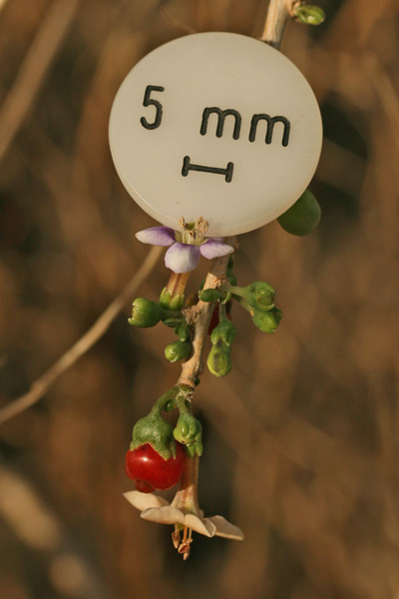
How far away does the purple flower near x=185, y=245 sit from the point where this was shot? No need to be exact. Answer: I'd estimate 10 cm.
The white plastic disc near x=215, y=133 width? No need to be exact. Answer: Approximately 2 cm.
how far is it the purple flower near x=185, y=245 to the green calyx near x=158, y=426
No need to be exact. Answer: Around 2 cm.
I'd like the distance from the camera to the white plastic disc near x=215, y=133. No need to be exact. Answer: Looks like 10 cm.
